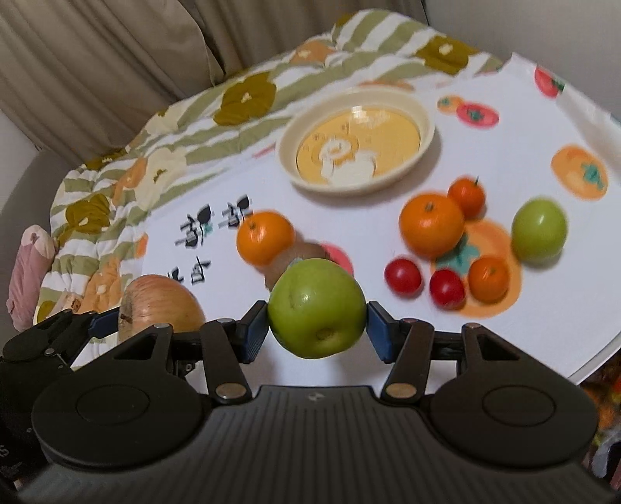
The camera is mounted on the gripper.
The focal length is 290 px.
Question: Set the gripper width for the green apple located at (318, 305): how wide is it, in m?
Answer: Around 0.045 m across.

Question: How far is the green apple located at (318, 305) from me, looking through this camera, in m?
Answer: I'd estimate 0.120 m.

